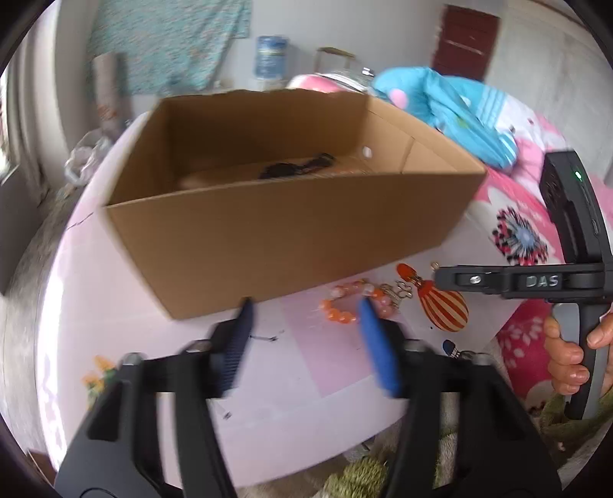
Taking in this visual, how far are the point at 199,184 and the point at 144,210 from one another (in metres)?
0.242

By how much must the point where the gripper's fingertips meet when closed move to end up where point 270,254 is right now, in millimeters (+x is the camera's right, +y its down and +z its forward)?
(-24, -30, 17)

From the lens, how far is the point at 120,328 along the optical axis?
0.501ft

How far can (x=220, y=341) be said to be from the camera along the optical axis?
8.5cm

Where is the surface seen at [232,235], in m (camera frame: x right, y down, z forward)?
(-0.040, -0.006, 0.120)

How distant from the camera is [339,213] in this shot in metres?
0.140

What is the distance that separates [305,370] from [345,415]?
0.048 metres

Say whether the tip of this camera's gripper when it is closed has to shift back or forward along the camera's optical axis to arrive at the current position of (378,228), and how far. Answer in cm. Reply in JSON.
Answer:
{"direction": "forward", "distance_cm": 4.2}

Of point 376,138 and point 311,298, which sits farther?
point 376,138

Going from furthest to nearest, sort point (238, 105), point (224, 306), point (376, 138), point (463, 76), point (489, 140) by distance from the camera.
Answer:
point (463, 76) → point (489, 140) → point (376, 138) → point (238, 105) → point (224, 306)

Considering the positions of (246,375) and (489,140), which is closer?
(246,375)

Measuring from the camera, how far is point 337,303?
209mm

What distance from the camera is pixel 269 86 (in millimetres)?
1660

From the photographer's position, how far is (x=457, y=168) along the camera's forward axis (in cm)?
22.4

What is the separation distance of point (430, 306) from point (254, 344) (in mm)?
173

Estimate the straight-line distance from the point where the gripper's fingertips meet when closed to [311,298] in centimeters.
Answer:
7.7

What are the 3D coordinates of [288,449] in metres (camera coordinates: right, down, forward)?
(-0.015, 0.142, 0.120)

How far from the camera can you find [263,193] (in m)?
0.106

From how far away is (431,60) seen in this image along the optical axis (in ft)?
6.452

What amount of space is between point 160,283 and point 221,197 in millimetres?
77

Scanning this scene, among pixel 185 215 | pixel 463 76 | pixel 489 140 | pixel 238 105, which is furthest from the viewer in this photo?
pixel 463 76

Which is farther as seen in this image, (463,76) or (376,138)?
(463,76)

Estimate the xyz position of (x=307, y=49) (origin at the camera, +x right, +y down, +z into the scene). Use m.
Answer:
(-0.016, -1.775, 1.589)

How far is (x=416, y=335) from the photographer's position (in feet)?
0.632

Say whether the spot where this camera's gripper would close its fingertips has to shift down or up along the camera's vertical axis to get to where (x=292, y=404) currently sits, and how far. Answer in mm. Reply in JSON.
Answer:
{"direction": "down", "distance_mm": 79}

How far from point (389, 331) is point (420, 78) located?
72.5cm

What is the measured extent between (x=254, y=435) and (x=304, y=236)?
145 mm
